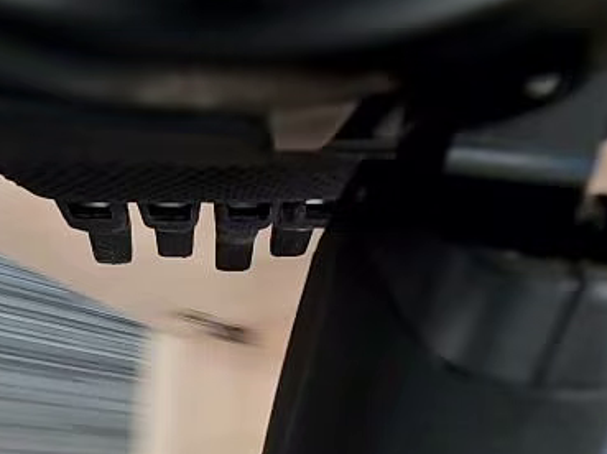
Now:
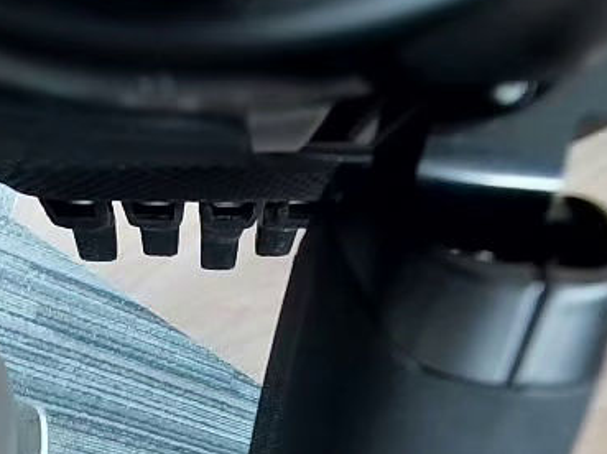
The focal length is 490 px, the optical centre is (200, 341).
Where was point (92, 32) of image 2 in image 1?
on the gripper
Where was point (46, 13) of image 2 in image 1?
on the gripper
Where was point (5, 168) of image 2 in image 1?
on the gripper
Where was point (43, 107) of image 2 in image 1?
on the gripper
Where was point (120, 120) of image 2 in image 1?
on the gripper
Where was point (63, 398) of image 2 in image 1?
out of view
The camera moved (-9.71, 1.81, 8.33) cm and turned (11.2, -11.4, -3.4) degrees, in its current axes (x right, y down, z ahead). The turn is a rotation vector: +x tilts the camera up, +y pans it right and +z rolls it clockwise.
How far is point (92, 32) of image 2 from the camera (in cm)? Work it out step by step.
Match in image 1: it moves with the camera, so can't triangulate
Depth by eye ≈ 4.4 cm
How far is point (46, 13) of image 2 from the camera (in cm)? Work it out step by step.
Match in image 1: it moves with the camera, so can't triangulate
Depth by eye ≈ 4.3 cm
